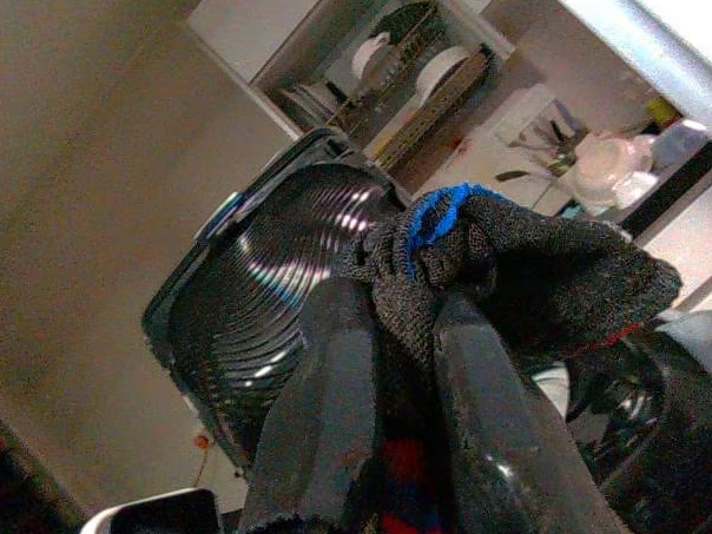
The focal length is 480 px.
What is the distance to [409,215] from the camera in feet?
0.32

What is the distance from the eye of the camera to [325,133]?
2.594 ft

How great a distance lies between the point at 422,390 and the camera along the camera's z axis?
79 mm

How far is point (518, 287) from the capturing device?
0.10 meters

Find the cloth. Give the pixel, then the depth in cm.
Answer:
(536, 281), 10.3 cm

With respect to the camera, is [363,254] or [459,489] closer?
[459,489]

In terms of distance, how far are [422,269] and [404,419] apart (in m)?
0.03

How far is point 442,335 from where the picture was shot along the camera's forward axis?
7.4cm

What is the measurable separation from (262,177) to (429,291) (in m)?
0.75

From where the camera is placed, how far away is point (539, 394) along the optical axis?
2.66 inches

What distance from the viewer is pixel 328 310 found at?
8.0 centimetres

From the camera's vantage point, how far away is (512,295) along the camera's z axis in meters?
0.11

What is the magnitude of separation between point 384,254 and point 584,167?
48.64 inches

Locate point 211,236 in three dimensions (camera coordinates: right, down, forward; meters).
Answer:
(-0.245, -0.052, 0.811)

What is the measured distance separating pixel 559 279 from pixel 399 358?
0.146 feet

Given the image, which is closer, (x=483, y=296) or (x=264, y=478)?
(x=264, y=478)

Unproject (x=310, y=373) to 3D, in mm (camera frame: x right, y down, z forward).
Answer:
(-6, 15, 69)
